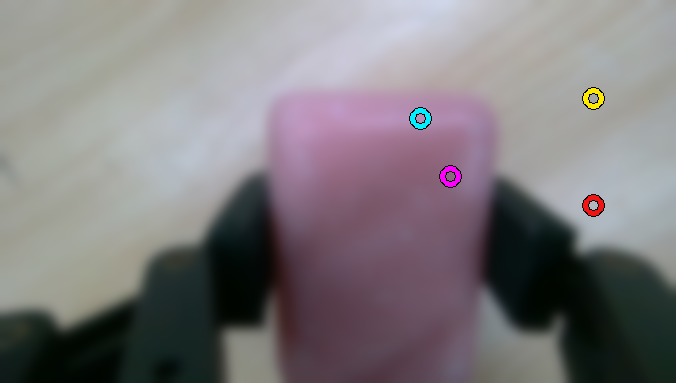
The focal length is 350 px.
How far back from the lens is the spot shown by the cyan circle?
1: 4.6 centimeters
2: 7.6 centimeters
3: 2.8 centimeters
2
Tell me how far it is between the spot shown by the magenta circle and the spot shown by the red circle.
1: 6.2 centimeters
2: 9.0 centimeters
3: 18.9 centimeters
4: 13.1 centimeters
2
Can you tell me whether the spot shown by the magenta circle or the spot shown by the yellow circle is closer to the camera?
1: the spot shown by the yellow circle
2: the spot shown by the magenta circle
2
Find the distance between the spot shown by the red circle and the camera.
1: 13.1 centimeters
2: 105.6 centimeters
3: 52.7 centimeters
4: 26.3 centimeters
1
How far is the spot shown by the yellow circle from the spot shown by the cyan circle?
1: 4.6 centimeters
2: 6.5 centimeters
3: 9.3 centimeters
3
